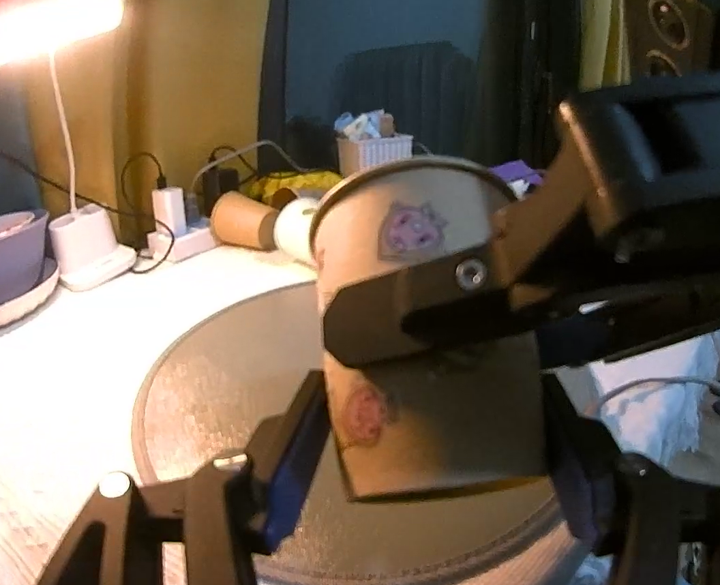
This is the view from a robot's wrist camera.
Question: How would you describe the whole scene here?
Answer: A paper cup is held by black robot grippers over a round greyish mat on a brightly lit white table. Behind it are more cups, a power strip with plugs and cables, a small white basket and a glowing lamp on the left. Yellow curtains and a dark window fill the background.

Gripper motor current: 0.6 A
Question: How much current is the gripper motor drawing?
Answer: The gripper motor is drawing 0.6 A.

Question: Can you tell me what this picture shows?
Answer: Black robot grippers are holding a brown paper cup with pink and red cartoon designs above a round mat on a table.

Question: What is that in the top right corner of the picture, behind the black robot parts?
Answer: It looks like a wooden speaker with round drivers.

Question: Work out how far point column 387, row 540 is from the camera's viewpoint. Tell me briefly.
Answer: Measured from the camera, point column 387, row 540 is 0.160m away.

